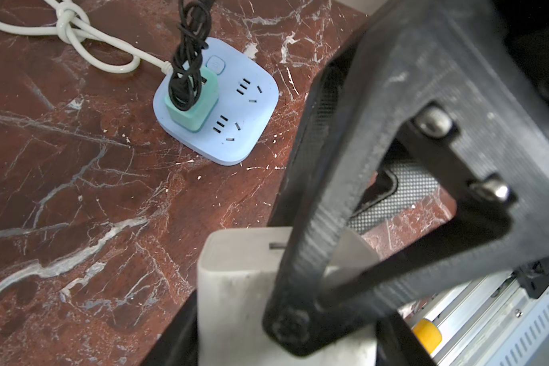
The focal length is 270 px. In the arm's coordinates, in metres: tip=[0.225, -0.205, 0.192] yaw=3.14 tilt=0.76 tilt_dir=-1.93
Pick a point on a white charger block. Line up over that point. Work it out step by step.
White charger block: pixel (244, 365)
Spot straight below the gripper: (291, 305)
Error right in the image ≈ -0.019 m
Error up in the image ≈ -0.007 m
Image right, in the arm's axes = (cos(yaw), sin(yaw)) = (cos(3.14), sin(3.14)) = (-1.000, 0.002)
Image up, in the arm's axes = (-sin(yaw), cos(yaw)) = (-0.002, -1.000)
Move = error right × image right + error up × image up = -0.019 × (-1.000, 0.002) + (-0.007) × (-0.002, -1.000) = (0.019, 0.007) m
New position = tip + move = (0.225, -0.205) + (0.019, 0.007) = (0.244, -0.198) m
Length of the move = √(0.019² + 0.007²) = 0.02025 m
Lined up before moving (within 0.02 m)? 0.02025 ≥ 0.02, so no
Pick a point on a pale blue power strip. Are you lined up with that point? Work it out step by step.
Pale blue power strip: pixel (226, 138)
Spot straight below the gripper: (291, 305)
Error right in the image ≈ -0.015 m
Error up in the image ≈ 0.097 m
Image right, in the arm's axes = (cos(yaw), sin(yaw)) = (cos(3.14), sin(3.14)) = (-1.000, 0.002)
Image up, in the arm's axes = (-sin(yaw), cos(yaw)) = (-0.002, -1.000)
Move = error right × image right + error up × image up = -0.015 × (-1.000, 0.002) + 0.097 × (-0.002, -1.000) = (0.015, -0.097) m
New position = tip + move = (0.225, -0.205) + (0.015, -0.097) = (0.240, -0.302) m
Length of the move = √(0.015² + (-0.097)²) = 0.098 m
Lined up (within 0.02 m)? 0.098 ≥ 0.02, so no
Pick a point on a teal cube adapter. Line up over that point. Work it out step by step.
Teal cube adapter: pixel (191, 118)
Spot straight below the gripper: (291, 305)
Error right in the image ≈ -0.044 m
Error up in the image ≈ 0.097 m
Image right, in the arm's axes = (cos(yaw), sin(yaw)) = (cos(3.14), sin(3.14)) = (-1.000, 0.002)
Image up, in the arm's axes = (-sin(yaw), cos(yaw)) = (-0.002, -1.000)
Move = error right × image right + error up × image up = -0.044 × (-1.000, 0.002) + 0.097 × (-0.002, -1.000) = (0.044, -0.097) m
New position = tip + move = (0.225, -0.205) + (0.044, -0.097) = (0.269, -0.302) m
Length of the move = √(0.044² + (-0.097)²) = 0.107 m
Lined up before moving (within 0.02 m)? 0.107 ≥ 0.02, so no
